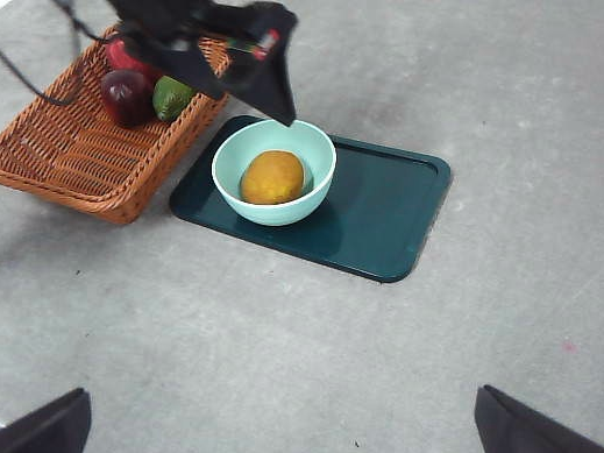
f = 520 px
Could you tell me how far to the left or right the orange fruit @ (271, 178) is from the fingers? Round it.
left by 1 cm
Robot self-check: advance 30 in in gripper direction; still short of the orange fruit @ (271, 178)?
nope
